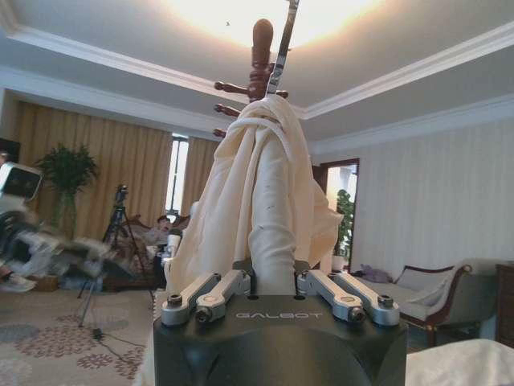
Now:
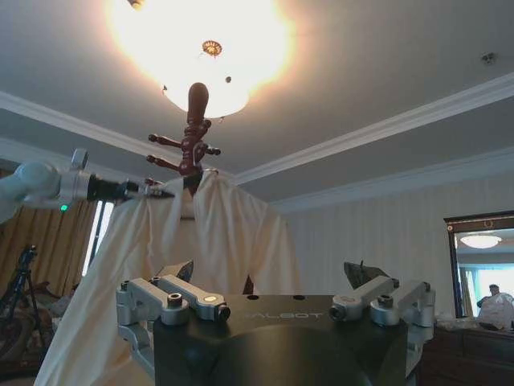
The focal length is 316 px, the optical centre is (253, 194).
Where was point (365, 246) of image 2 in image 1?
[449, 183]
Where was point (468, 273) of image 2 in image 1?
out of view
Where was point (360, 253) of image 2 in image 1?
[441, 193]
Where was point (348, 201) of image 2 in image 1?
[432, 133]
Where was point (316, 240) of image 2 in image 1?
[391, 176]
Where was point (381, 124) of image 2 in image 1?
[484, 38]
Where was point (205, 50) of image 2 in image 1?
out of view
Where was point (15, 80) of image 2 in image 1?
[90, 29]
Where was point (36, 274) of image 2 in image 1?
[130, 207]
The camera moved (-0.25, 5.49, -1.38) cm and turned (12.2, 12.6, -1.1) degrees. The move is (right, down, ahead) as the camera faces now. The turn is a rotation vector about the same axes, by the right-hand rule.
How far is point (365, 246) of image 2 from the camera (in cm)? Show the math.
Match in image 1: (449, 183)
Lens distortion: small
Without the rotation = (449, 183) rotated by (-12.2, -12.6, 1.1) degrees = (365, 252)
Parallax in y = 252 - 246 = 6 px, too small to triangulate
Estimated depth ≈ 393.1 cm
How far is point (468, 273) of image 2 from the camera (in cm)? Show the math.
Match in image 1: out of view, so can't triangulate
Estimated depth ≈ 296.8 cm
